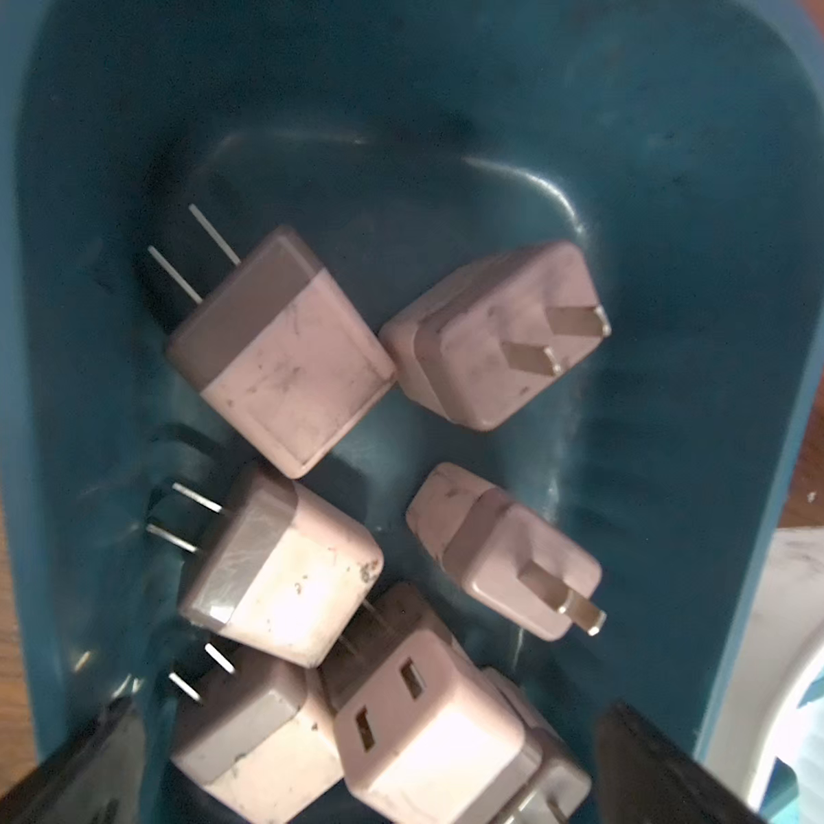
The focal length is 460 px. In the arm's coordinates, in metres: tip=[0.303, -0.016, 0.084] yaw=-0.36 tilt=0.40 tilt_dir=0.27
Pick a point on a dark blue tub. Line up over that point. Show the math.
Dark blue tub: pixel (3, 357)
Going straight down, the gripper lands at: (322, 594)
Gap right in the image ≈ -0.051 m
Gap up in the image ≈ 0.065 m
Image right, in the arm's axes = (cos(yaw), sin(yaw)) = (cos(-0.36), sin(-0.36)) = (0.936, -0.352)
Image up, in the arm's axes = (-sin(yaw), cos(yaw)) = (0.352, 0.936)
Move = gap right × image right + gap up × image up = -0.051 × (0.936, -0.352) + 0.065 × (0.352, 0.936) = (-0.025, 0.079) m
Target = tip + move = (0.303, -0.016) + (-0.025, 0.079) = (0.278, 0.063) m
Length of the move = √((-0.025)² + 0.079²) = 0.083 m
Lined up before moving (within 0.02 m)? 0.083 ≥ 0.02, so no
